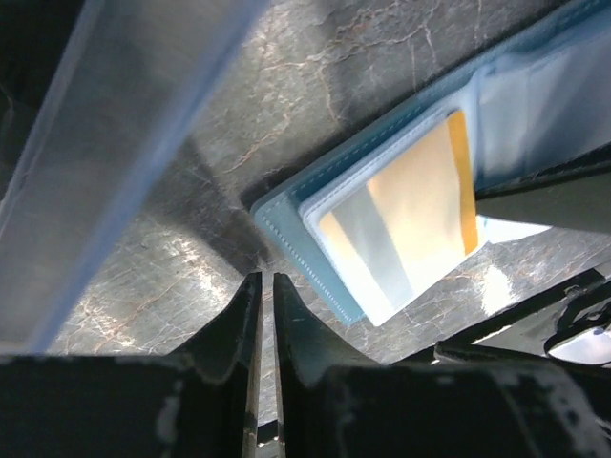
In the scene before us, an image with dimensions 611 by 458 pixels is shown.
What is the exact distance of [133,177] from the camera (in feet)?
0.339

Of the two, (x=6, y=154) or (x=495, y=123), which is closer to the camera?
(x=6, y=154)

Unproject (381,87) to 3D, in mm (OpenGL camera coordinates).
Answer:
(21, 39, -116)

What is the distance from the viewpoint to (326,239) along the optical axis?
140 mm

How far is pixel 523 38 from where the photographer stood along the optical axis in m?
0.124

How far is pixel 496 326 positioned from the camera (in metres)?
0.307

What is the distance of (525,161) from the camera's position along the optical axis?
15.7 cm

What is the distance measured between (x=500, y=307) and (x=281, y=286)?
208 mm

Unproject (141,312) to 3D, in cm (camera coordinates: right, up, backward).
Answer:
(-5.8, -3.0, -14.2)

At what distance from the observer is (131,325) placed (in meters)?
0.145

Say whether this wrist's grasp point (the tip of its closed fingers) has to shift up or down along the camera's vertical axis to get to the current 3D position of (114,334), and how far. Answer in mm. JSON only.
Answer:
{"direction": "down", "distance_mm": 19}

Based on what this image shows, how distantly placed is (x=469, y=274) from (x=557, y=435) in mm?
205

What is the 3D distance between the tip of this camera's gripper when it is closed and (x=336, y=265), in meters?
0.026

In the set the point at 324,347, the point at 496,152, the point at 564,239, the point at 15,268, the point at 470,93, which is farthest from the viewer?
the point at 564,239

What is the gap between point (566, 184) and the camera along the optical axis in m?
0.135

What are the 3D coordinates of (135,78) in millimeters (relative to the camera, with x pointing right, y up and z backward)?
(-37, 33, -87)

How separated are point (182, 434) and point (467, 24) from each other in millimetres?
119

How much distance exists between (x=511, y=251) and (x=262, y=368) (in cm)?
14.3

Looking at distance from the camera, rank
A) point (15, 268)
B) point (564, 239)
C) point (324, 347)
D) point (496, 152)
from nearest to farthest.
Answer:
point (324, 347)
point (15, 268)
point (496, 152)
point (564, 239)

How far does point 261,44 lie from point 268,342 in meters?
0.136

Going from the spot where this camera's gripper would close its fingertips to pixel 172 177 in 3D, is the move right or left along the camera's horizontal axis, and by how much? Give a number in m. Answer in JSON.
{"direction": "left", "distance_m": 0.022}

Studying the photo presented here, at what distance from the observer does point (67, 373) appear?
0.031 meters

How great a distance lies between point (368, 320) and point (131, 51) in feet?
0.565

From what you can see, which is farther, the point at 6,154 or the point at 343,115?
the point at 343,115

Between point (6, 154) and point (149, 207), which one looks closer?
point (6, 154)

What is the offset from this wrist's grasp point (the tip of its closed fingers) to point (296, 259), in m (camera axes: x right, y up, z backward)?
(0.010, 0.008, -0.001)

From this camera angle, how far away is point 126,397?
0.030m
